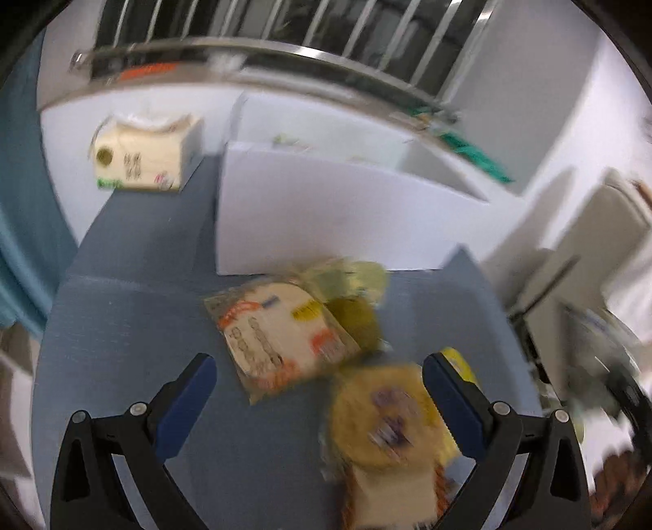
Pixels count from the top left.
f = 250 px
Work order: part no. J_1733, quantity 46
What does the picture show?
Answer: A robot gripper is held over a grey-blue table with food packets, an open white box and a tissue pack.
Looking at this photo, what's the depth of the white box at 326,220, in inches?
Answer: 7.4
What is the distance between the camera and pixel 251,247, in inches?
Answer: 7.5
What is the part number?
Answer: J_1733
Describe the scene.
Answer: A black two-fingered gripper with blue pads reaches over a grey-blue table holding several packaged food items. Behind them are an open white box and a tissue pack. A blue curtain hangs at the left, and a metal railing runs along the top.
